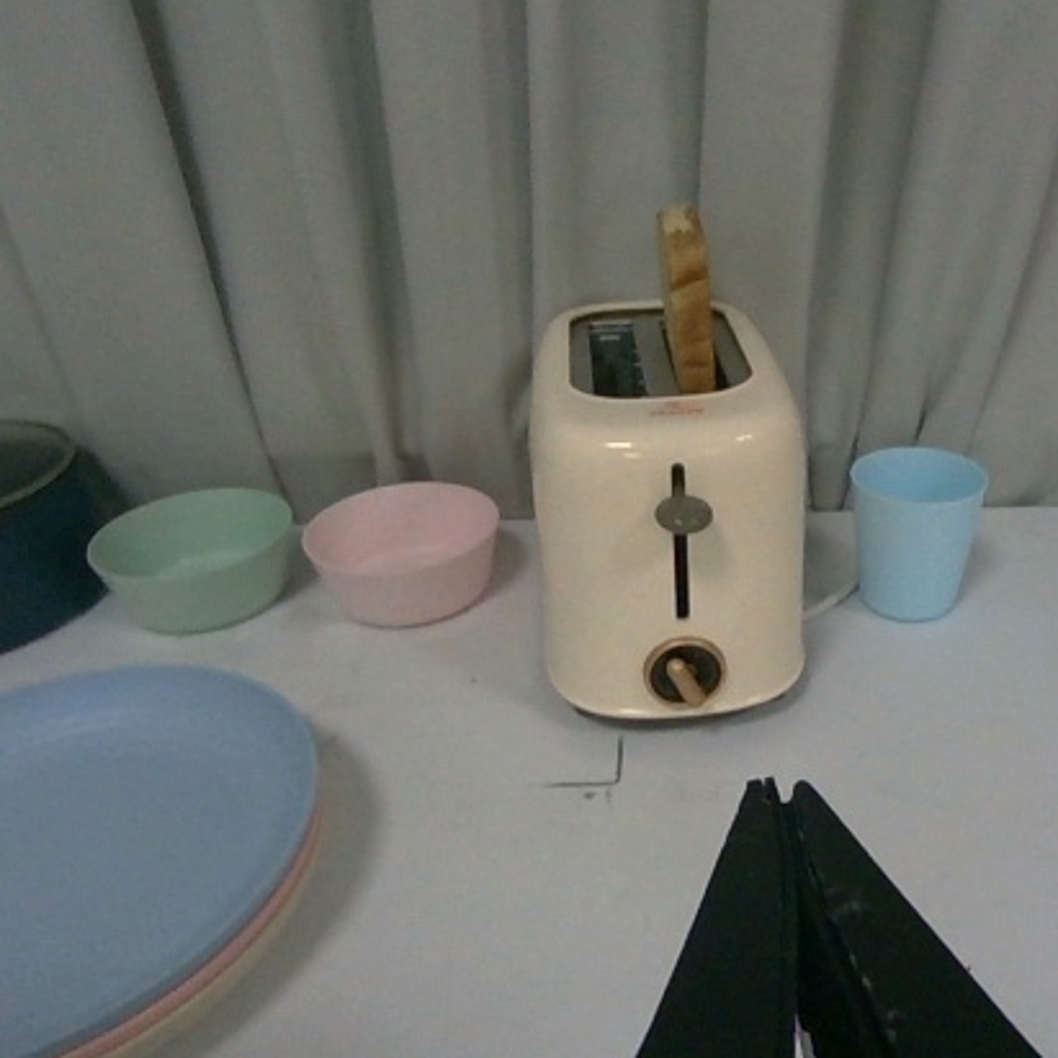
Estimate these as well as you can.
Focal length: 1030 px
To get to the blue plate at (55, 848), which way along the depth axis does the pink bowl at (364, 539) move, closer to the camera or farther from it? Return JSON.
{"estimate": "closer"}
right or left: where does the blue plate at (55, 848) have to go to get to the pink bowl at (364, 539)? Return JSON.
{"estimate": "right"}
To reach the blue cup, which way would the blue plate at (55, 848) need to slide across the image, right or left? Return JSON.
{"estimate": "right"}
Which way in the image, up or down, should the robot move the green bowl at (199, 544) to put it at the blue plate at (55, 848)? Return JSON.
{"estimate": "down"}
